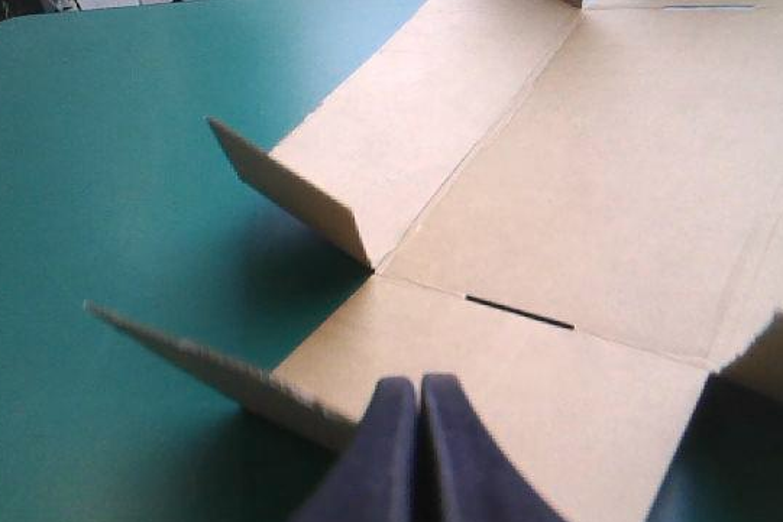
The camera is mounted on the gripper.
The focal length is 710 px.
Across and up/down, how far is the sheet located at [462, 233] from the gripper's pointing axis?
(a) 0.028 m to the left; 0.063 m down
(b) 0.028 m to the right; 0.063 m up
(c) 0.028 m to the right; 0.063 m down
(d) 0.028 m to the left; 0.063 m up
(c) 0.028 m to the right; 0.063 m down
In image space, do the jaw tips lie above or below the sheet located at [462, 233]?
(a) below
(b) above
(a) below
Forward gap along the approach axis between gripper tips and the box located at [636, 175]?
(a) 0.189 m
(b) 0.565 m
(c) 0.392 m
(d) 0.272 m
(d) 0.272 m
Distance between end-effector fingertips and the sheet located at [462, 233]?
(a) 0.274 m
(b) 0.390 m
(a) 0.274 m
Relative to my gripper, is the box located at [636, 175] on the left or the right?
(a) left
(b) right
(b) right
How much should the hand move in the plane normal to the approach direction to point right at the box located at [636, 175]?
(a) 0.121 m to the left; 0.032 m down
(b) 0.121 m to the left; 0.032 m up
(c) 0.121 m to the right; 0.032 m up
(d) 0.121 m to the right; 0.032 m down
(d) 0.121 m to the right; 0.032 m down
